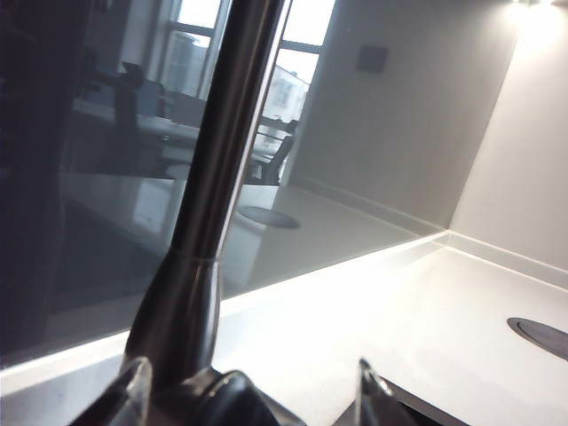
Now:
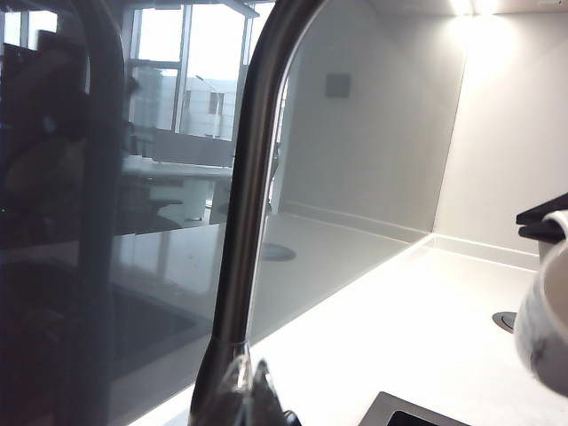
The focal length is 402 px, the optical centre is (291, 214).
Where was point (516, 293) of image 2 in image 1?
[532, 303]
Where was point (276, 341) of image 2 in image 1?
[263, 299]
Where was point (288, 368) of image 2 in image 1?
[273, 335]
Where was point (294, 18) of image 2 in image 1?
out of view
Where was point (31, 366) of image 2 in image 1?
out of view
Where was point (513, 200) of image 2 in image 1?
[541, 206]
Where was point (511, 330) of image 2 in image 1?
[528, 337]
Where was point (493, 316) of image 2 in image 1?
[509, 320]
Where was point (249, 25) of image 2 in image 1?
out of view
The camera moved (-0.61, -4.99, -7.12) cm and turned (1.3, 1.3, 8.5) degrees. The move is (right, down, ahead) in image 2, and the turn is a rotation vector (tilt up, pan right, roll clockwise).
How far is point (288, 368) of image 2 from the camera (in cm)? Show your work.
Match in image 1: (273, 335)
Lens distortion: small
With the camera's turn undone = (273, 335) rotated by (-1.3, -1.3, -8.5) degrees = (283, 347)
Parallax in y = 347 - 368 = -21 px
Pixels from centre = 347 - 214 = 133 px
Depth = (focal length * move down - pixels from centre * move ahead) / parallax = (402 * (-4.99) - 133 * (-7.12)) / (-21) = (-2005.98 - (-946.96)) / (-21) = -1059.02 / (-21) = 50.4 cm
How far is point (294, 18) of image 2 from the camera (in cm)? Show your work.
Match in image 1: out of view, so can't triangulate
Depth ~ 22.4 cm
